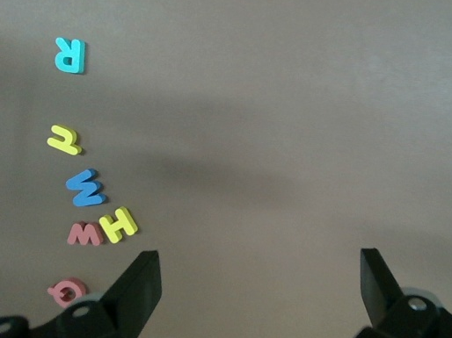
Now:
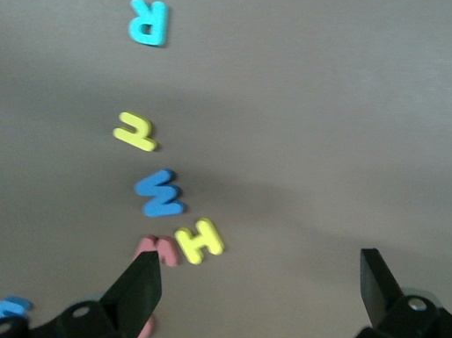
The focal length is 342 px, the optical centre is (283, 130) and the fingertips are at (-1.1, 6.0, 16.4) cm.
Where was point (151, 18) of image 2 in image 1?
[71, 53]
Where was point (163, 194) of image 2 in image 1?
[88, 188]
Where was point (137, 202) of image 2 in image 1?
[68, 195]
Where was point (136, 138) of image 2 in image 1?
[64, 145]
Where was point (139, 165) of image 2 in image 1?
[67, 166]
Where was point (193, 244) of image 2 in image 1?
[113, 227]
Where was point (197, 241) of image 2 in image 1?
[115, 225]
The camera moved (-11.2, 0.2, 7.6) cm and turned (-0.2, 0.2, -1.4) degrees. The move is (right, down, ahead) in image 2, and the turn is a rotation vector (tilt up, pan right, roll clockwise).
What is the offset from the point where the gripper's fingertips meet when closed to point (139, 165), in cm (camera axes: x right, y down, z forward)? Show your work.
Same point in image 1: (67, 166)
Lens distortion: small
Without the rotation = (67, 166) rotated by (0.2, -0.2, 1.4) degrees = (65, 160)
Parallax in x = 65 - 139 = -74 px
Pixels from centre = 65 - 283 = -218 px
Depth = (focal length * move right - pixels from centre * move ahead) / parallax = (342 * (-11.2) - (-218) * 7.6) / (-74) = (-3830.4 - (-1656.8)) / (-74) = -2173.6 / (-74) = 29.4 cm
Right of the camera = (x - centre x) * depth / focal length = (139 - 283) * 29.4 / 342 = -12.4 cm
Down from the camera = (y - centre y) * depth / focal length = (165 - 130) * 29.4 / 342 = 3.0 cm
Offset = (right, down, depth) - fingertips = (-12.4, 3.0, 29.4) - (-1.1, 6.0, 16.4) = (-11.3, -3.0, 13.0) cm
Would the fingertips close on that exact spot? no
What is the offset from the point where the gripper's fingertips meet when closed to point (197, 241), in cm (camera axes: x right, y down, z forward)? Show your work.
Same point in image 1: (115, 225)
Lens distortion: small
Without the rotation = (115, 225) rotated by (0.2, -0.2, 1.4) degrees = (111, 220)
Parallax in x = 111 - 197 = -86 px
Pixels from centre = 111 - 283 = -172 px
Depth = (focal length * move right - pixels from centre * move ahead) / parallax = (342 * (-11.2) - (-172) * 7.6) / (-86) = (-3830.4 - (-1307.2)) / (-86) = -2523.2 / (-86) = 29.3 cm
Right of the camera = (x - centre x) * depth / focal length = (197 - 283) * 29.3 / 342 = -7.4 cm
Down from the camera = (y - centre y) * depth / focal length = (241 - 130) * 29.3 / 342 = 9.5 cm
Offset = (right, down, depth) - fingertips = (-7.4, 9.5, 29.3) - (-1.1, 6.0, 16.4) = (-6.3, 3.5, 12.9) cm
Would the fingertips close on that exact spot? no
